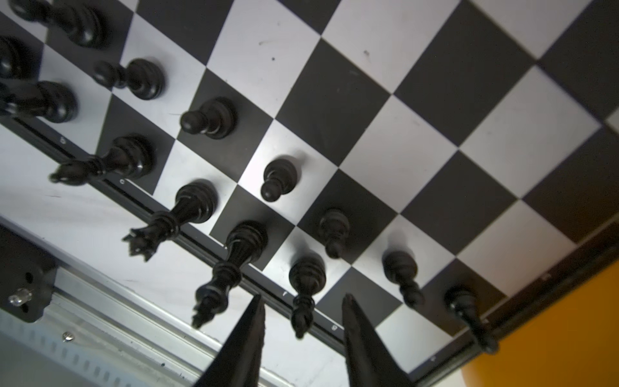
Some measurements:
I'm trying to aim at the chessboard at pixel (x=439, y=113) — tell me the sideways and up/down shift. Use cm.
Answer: 5.8 cm right and 7.1 cm up
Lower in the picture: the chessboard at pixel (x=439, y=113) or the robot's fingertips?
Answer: The robot's fingertips
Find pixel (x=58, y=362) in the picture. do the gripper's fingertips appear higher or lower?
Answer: Higher
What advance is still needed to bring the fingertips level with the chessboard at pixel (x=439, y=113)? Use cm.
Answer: About 2.9 cm
